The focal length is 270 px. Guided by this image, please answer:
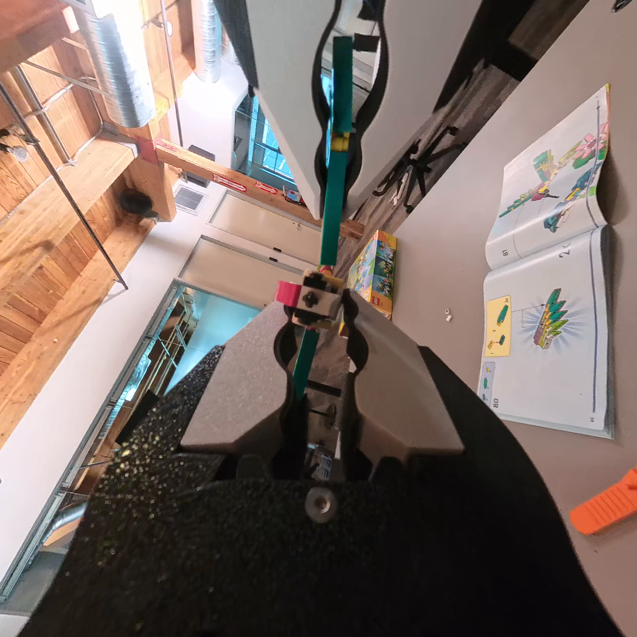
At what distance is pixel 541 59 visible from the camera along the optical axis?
0.42 m

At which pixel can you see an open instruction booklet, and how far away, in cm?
(551, 310), 27.9 cm

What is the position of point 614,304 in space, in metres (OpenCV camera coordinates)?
(0.258, -0.013, 0.233)

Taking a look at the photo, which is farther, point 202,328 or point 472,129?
point 202,328

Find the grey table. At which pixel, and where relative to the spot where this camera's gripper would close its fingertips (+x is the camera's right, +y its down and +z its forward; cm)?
[448,241], offset (24.7, -13.1, 35.6)

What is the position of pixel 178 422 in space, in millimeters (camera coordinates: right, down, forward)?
(-36, 27, 68)

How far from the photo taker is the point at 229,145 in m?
4.59

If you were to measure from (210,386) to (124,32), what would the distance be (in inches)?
128.27

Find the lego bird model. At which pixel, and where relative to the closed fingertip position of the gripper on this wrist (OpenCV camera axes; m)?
(312, 303), offset (-0.002, 0.010, -0.062)

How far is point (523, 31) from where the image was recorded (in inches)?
64.93

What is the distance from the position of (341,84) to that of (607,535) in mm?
329

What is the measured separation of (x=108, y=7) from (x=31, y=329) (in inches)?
127.36

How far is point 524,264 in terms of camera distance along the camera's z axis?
12.66 inches

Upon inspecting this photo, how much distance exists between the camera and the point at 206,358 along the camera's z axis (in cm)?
8.8

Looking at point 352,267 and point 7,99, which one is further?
point 7,99

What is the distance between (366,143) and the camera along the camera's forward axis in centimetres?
10.1

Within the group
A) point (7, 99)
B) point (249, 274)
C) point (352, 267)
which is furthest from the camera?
point (249, 274)

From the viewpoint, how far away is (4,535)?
257.0 cm

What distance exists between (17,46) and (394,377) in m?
3.27

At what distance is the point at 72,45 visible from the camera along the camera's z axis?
2527mm
